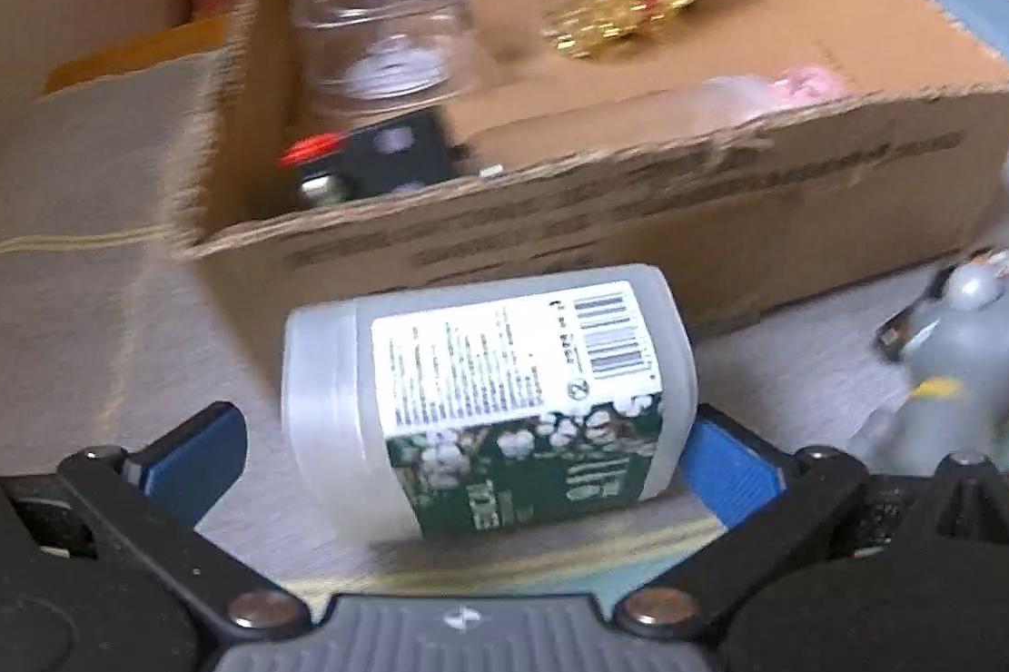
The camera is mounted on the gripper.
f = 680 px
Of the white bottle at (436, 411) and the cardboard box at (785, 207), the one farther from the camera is the cardboard box.
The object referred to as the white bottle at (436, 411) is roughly three inches long.
